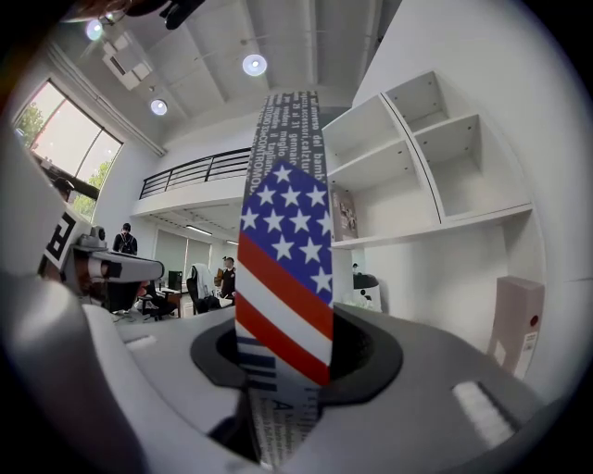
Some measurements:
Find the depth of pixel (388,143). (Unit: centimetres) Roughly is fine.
It's 40 centimetres away.

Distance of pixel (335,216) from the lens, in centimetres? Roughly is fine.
Roughly 62 centimetres.

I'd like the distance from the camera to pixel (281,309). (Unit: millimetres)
I'd estimate 58 millimetres.

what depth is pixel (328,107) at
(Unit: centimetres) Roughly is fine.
274 centimetres or so.

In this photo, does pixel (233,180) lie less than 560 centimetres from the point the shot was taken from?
Yes

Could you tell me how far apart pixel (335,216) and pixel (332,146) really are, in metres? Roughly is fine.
That's roughly 0.48 metres.

